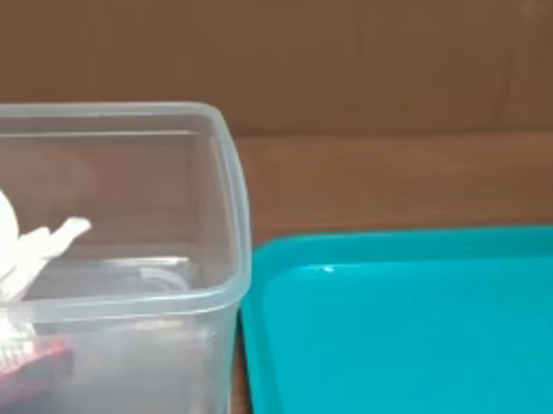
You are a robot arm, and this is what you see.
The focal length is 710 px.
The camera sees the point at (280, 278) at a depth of 43.0 cm.
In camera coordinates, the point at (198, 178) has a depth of 39.4 cm.
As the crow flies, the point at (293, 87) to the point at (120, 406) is 40.7 cm.
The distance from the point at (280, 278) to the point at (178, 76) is 24.4 cm.
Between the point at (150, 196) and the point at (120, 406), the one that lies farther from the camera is the point at (150, 196).
